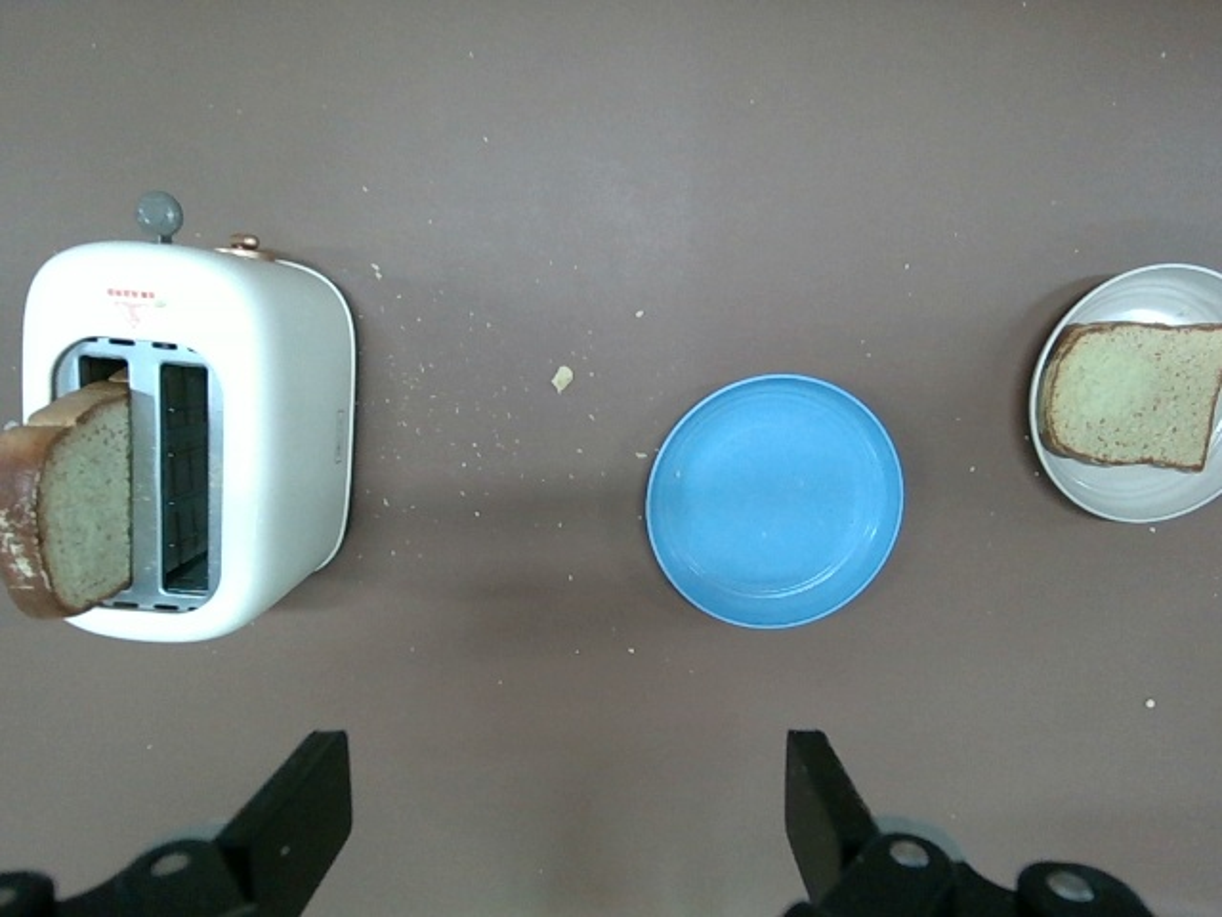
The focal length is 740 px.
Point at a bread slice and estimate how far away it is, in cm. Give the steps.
Pixel: (65, 463)
Opposite edges: (65, 396), (65, 616)
Size in the image = 616 - 396 = 220 px
Physical size ≈ 10.6 cm
Distance from the camera = focal length × physical size / size in the image = 740 × 10.6 / 220 = 35.7 cm
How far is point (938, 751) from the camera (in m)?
0.633
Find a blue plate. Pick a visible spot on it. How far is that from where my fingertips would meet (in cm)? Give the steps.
Where the fingertips would meet: at (570, 746), depth ≈ 16.4 cm
Blue plate: at (774, 501), depth ≈ 58.1 cm
Ahead = object depth - fingertip depth = 58.1 - 16.4 = 41.7 cm
Right of the fingertips ≈ 13.4 cm
Down from the fingertips ≈ -3.5 cm
Total distance = √(ahead² + right² + down²) = √(41.7² + 13.4² + (-3.5)²) = 43.9 cm
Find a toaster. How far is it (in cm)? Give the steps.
Pixel: (231, 339)
Opposite edges: (189, 247), (189, 640)
Size in the image = 640 - 247 = 393 px
Physical size ≈ 21.6 cm
Distance from the camera = focal length × physical size / size in the image = 740 × 21.6 / 393 = 40.7 cm
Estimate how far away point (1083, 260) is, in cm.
56.5
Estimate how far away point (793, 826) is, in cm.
14.2
